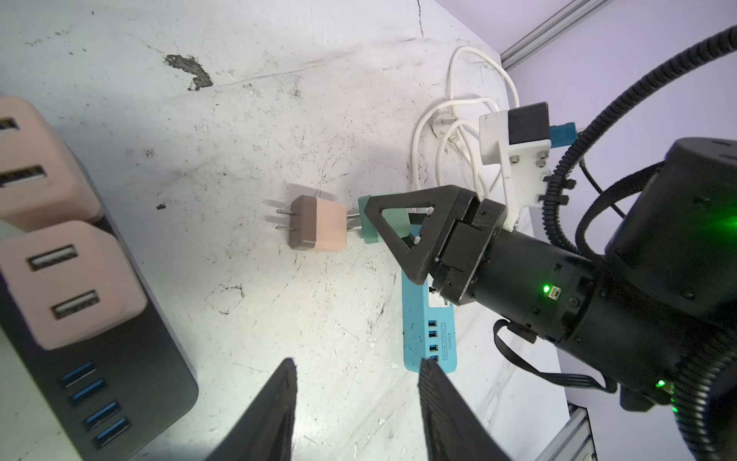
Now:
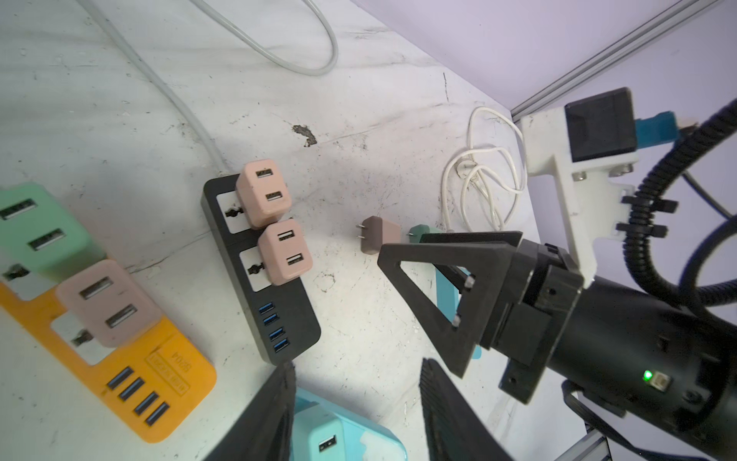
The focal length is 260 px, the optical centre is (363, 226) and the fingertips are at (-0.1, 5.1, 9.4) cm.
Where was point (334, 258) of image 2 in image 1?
[242, 260]
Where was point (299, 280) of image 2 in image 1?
[154, 313]
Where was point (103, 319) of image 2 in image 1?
out of view
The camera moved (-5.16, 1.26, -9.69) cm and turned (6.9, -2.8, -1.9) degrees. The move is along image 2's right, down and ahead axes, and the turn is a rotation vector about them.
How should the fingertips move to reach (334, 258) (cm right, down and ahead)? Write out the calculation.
Same point in image 1: (242, 260)
Lens distortion: small
With the camera's turn undone = (242, 260) rotated by (-6.9, 2.8, 1.9) degrees = (253, 288)
Disparity in x = 253 − 334 = -81 px
Pixels from centre = 253 − 363 = -110 px
Depth = (focal length × move right − pixels from centre × move ahead) ÷ disparity = (260 × (-5.16) − (-110) × (-9.69)) ÷ (-81) = (-1341.6 − 1065.9) ÷ (-81) = -2407.5 ÷ (-81) = 29.7 cm
Right of the camera ≈ -3.3 cm
Down from the camera ≈ 3.3 cm
Offset = (right, down, depth) − fingertips = (-3.3, 3.3, 29.7) − (-0.1, 5.1, 9.4) = (-3.2, -1.8, 20.3) cm
Would closing now pinch that exact spot? no
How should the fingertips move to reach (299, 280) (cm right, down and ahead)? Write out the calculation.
Same point in image 1: (154, 313)
Lens distortion: small
With the camera's turn undone = (154, 313) rotated by (-6.9, 2.8, 1.9) degrees = (162, 338)
Disparity in x = 162 − 299 = -137 px
Pixels from centre = 162 − 363 = -201 px
Depth = (focal length × move right − pixels from centre × move ahead) ÷ disparity = (260 × (-5.16) − (-201) × (-9.69)) ÷ (-137) = (-1341.6 − 1947.69) ÷ (-137) = -3289.29 ÷ (-137) = 24.0 cm
Right of the camera ≈ -5.8 cm
Down from the camera ≈ 4.6 cm
Offset = (right, down, depth) − fingertips = (-5.8, 4.6, 24.0) − (-0.1, 5.1, 9.4) = (-5.7, -0.5, 14.6) cm
Would closing now pinch that exact spot? no
